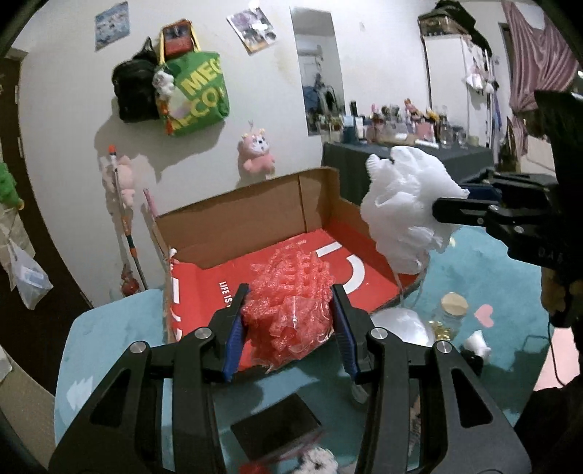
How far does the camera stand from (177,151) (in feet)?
3.25

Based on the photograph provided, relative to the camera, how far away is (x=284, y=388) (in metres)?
0.22

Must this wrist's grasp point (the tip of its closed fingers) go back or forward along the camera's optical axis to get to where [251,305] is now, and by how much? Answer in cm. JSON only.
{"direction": "back", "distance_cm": 3.9}

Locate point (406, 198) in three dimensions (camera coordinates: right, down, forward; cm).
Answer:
(8.0, -2.3, 13.8)

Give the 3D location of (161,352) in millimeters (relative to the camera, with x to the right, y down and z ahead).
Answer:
(-47, 44, 64)

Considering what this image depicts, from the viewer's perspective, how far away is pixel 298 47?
0.97 metres

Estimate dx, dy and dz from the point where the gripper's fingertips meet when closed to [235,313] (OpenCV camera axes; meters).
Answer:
(-0.022, -0.001, -0.042)

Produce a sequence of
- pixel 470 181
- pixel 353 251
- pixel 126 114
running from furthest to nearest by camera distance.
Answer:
pixel 470 181, pixel 126 114, pixel 353 251

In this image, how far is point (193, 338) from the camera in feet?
0.23

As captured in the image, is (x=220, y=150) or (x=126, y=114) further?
(x=220, y=150)

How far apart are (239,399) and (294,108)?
1.30 m

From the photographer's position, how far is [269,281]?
106 mm

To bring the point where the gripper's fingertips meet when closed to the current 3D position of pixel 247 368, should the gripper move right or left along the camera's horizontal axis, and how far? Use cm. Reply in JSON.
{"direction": "left", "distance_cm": 4.6}

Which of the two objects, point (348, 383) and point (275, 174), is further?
point (275, 174)

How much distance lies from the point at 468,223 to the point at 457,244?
359 millimetres

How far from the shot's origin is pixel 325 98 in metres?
1.18

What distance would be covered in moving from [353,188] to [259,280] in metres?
1.15

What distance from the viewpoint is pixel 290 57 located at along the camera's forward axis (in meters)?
0.99

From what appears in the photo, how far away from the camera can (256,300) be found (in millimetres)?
94

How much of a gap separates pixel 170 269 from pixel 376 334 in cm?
34.8

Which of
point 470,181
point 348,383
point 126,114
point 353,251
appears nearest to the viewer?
point 348,383

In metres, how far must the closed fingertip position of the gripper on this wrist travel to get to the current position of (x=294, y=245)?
0.33

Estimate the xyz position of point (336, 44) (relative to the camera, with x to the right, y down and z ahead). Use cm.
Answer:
(29.4, -118.8, 102.6)

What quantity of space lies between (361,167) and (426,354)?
1.10 metres

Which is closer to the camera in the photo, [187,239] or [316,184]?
[187,239]

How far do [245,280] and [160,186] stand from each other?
0.94m

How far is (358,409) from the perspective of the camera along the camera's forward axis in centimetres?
18.0
